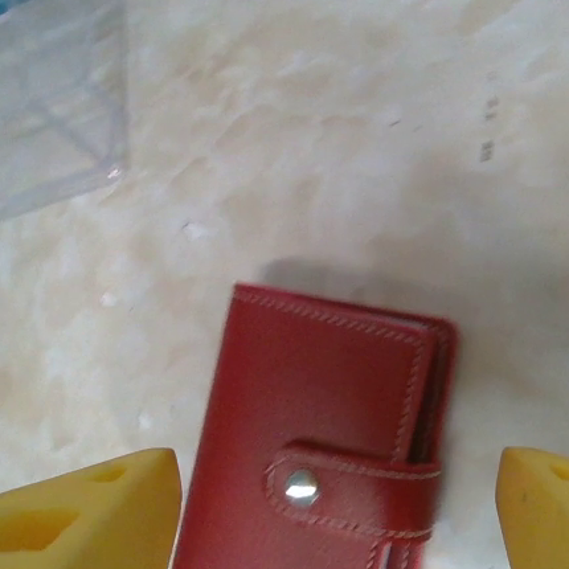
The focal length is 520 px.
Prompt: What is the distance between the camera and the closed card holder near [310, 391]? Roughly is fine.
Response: 15 cm

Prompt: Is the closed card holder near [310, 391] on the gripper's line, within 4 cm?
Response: yes

